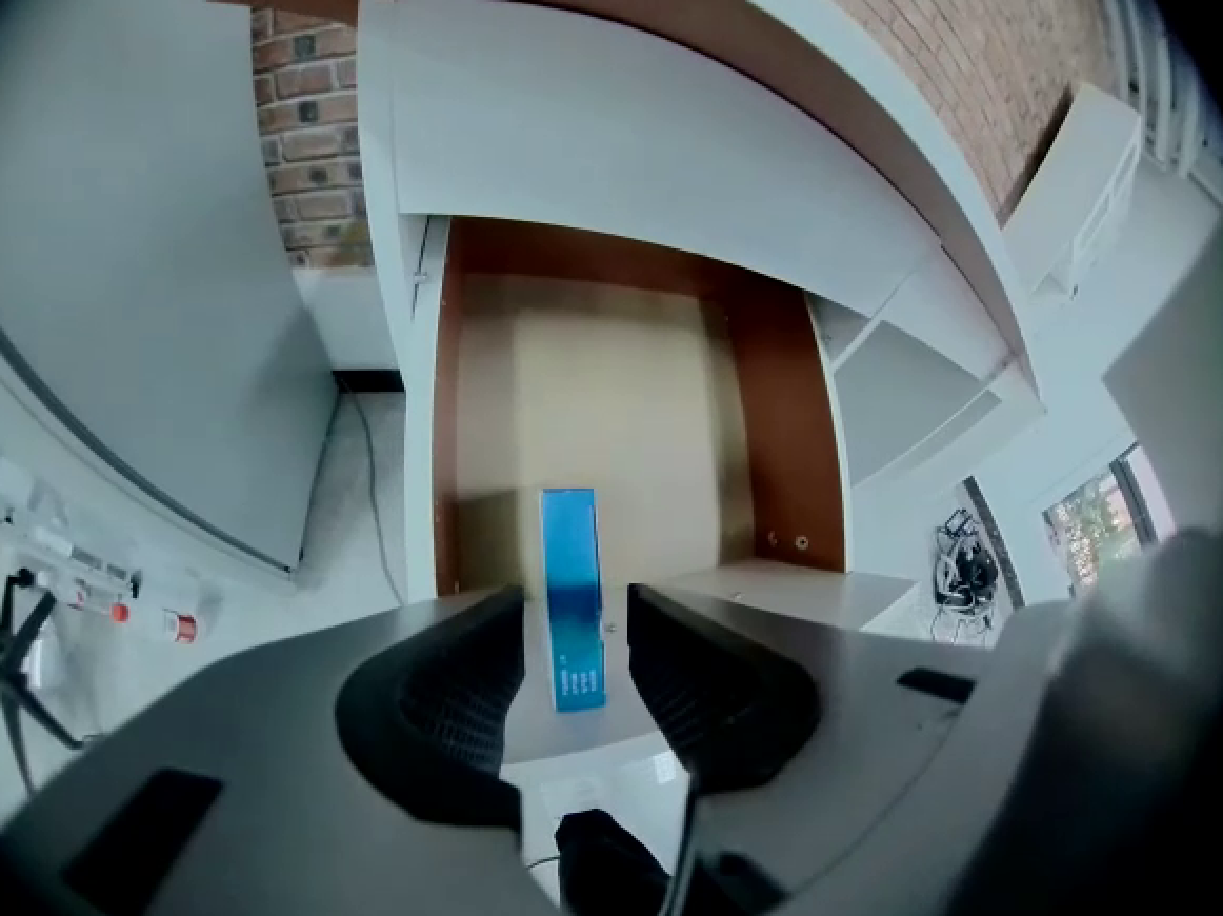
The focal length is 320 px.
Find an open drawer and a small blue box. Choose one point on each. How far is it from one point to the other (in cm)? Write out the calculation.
Open drawer: at (609, 394), depth ≈ 29.3 cm
Small blue box: at (569, 544), depth ≈ 11.9 cm
Offset across the image ≈ 8.6 cm
Depth offset = 29.3 − 11.9 = 17.4 cm
Straight-line distance = √(offset across the image² + depth offset²) = √(8.6² + 17.4²) = 19.4 cm
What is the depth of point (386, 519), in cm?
68.8
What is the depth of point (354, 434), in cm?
76.2
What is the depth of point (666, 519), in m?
0.29
